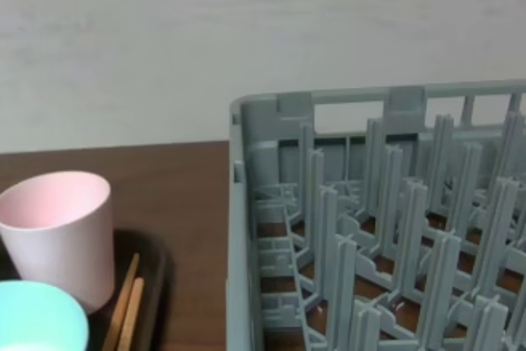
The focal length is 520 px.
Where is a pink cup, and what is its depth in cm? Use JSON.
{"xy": [53, 209], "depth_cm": 37.6}
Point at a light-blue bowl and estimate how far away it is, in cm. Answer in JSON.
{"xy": [7, 327], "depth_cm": 33.5}
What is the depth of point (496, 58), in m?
0.57
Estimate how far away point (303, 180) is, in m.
0.46
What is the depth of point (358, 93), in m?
0.45
